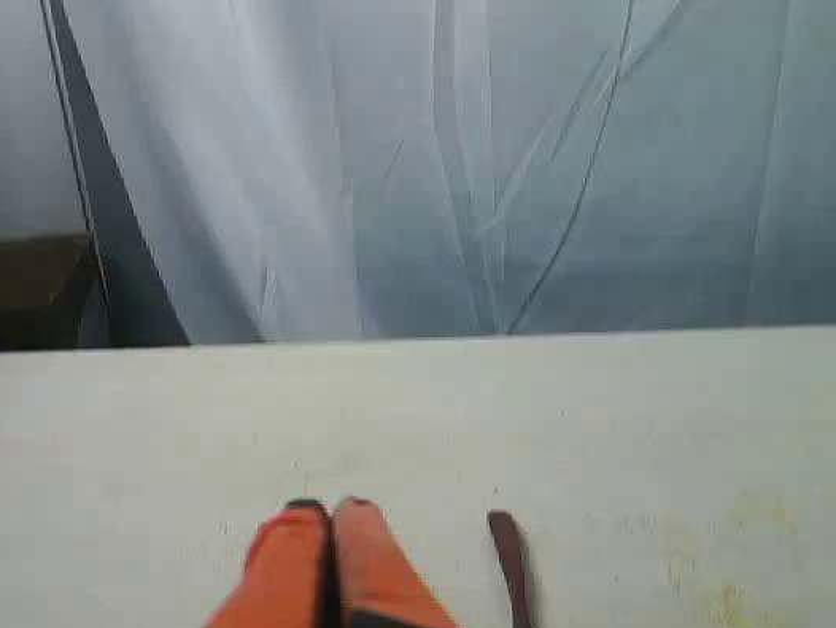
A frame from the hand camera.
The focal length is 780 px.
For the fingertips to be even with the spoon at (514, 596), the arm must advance 23 centimetres.
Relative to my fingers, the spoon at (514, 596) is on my right.
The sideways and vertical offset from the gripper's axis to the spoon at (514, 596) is 9 centimetres to the right and 19 centimetres down.
